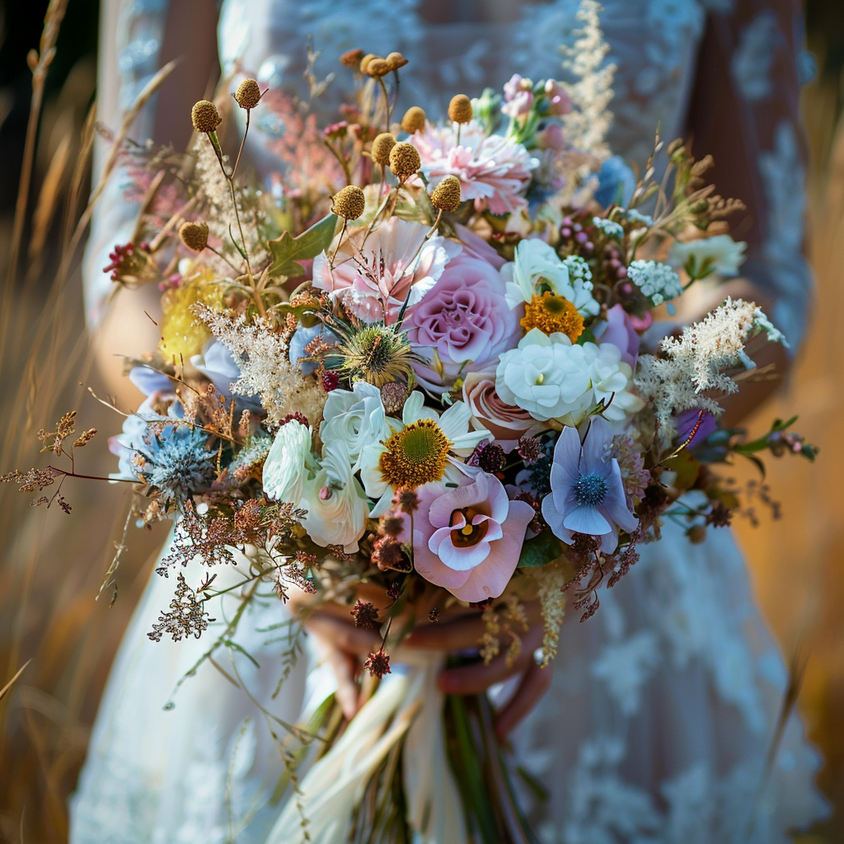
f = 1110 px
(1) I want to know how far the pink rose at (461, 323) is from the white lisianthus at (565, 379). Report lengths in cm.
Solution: 5.6 cm
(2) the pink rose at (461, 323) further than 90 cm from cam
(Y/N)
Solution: N
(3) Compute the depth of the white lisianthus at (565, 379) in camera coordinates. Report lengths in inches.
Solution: 20.2 in
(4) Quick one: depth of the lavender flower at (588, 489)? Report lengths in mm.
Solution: 510 mm
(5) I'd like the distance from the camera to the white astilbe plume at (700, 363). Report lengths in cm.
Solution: 52.4 cm
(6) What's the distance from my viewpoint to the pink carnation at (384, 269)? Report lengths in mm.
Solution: 522 mm
